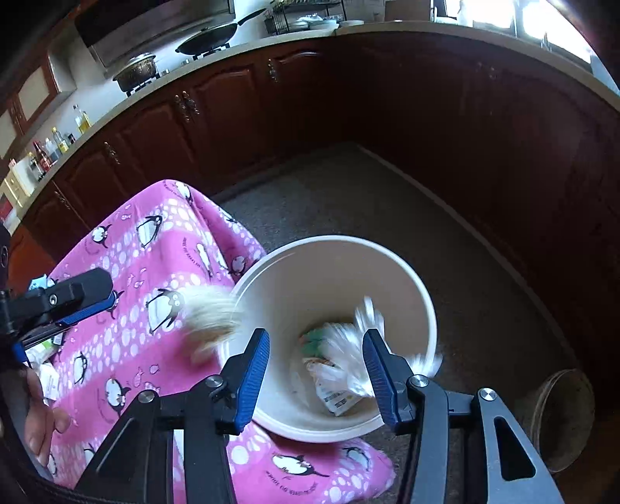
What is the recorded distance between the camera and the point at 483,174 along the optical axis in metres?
0.610

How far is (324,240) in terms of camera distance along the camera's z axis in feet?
1.114

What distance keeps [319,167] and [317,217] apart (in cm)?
41.5

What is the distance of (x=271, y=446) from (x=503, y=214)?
2.941 feet

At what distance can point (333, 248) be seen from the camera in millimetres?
347

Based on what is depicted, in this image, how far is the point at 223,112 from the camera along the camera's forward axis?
2.876 ft

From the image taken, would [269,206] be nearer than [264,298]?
No

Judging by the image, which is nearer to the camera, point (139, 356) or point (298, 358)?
point (139, 356)

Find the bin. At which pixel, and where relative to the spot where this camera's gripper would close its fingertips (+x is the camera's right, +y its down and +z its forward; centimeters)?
(422, 295), offset (13.3, -1.3, 13.9)

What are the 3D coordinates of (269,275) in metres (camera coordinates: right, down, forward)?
(-0.064, 0.001, 0.353)

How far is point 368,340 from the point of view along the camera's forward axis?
11.4 cm

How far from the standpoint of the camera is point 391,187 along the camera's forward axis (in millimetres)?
1070

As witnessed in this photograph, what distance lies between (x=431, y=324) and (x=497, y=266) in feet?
2.528

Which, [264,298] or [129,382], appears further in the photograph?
[264,298]

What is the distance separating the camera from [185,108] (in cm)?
77.2

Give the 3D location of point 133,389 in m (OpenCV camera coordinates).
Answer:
(-0.179, 0.114, 0.170)

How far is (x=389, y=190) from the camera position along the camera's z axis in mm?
1061

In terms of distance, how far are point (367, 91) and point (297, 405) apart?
1.252 m
